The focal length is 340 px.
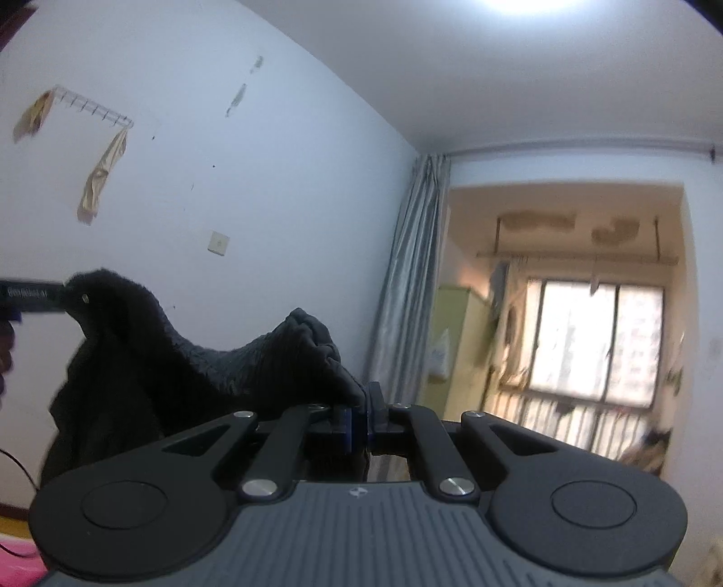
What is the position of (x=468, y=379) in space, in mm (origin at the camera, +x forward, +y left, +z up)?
(2271, -759, -490)

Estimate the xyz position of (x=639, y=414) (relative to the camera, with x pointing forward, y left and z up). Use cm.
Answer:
(210.5, -243.8, -91.5)

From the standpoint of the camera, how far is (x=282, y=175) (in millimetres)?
1463

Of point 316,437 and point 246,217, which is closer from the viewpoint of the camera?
point 316,437

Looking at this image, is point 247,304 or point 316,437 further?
point 247,304

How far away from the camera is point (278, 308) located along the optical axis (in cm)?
154.0

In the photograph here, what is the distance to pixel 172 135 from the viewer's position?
1.053 meters

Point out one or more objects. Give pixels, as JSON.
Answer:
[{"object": "black garment", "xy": [190, 361]}, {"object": "hook rack", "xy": [90, 108]}]

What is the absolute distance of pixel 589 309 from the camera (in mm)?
2723

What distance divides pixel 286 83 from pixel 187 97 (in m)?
0.538

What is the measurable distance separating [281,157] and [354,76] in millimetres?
701

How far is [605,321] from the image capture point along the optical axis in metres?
2.593

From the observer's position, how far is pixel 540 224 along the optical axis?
2.667 metres

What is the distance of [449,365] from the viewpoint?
2087 mm

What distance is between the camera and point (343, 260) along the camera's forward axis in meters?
1.802

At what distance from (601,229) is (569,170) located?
1144mm

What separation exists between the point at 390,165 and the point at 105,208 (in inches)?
64.56

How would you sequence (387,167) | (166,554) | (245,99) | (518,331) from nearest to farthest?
(166,554) → (245,99) → (387,167) → (518,331)
